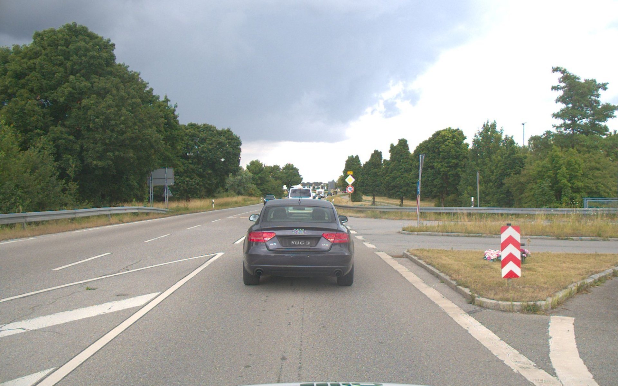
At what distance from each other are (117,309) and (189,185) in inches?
2306

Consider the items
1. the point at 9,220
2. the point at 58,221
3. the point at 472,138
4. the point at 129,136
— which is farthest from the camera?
the point at 472,138

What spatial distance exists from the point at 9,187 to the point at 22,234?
3.58m

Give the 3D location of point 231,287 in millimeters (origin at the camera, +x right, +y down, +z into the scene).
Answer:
(-1347, 1524, 8538)

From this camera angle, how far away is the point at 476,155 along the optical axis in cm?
5337

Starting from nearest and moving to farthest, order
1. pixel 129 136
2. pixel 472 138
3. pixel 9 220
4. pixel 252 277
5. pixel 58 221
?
pixel 252 277 < pixel 9 220 < pixel 58 221 < pixel 129 136 < pixel 472 138

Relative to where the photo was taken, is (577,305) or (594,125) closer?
(577,305)

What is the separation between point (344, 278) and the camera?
8264mm

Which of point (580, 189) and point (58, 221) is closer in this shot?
point (58, 221)

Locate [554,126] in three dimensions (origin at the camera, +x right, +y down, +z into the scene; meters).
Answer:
(17.85, -4.45, 38.59)

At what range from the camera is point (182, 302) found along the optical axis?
7227 mm

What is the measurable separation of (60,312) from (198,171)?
59533 millimetres

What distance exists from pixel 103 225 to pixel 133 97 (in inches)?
484

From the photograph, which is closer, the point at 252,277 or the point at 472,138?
the point at 252,277

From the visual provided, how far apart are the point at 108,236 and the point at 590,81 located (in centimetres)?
3519

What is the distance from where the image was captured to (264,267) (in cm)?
762

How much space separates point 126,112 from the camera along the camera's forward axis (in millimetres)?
31501

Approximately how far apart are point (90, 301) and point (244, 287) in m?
2.30

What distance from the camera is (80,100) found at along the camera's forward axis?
32009 mm

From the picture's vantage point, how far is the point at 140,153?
3761 centimetres

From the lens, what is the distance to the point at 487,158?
5023 centimetres

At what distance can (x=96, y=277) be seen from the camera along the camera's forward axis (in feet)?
30.8

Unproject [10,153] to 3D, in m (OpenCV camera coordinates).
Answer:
(-11.98, -1.37, 20.49)
